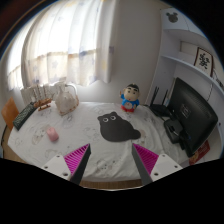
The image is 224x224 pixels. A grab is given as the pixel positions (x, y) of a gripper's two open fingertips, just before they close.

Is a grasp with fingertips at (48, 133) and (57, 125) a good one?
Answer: No

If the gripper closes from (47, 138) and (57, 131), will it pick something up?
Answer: Yes

